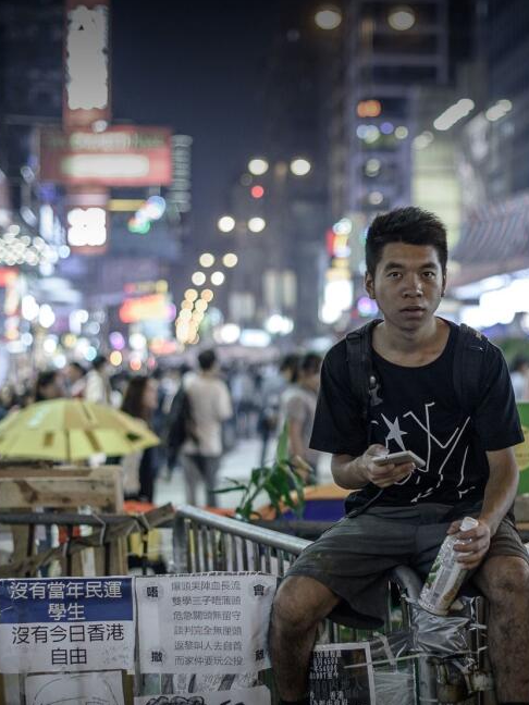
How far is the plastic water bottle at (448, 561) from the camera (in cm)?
330.5
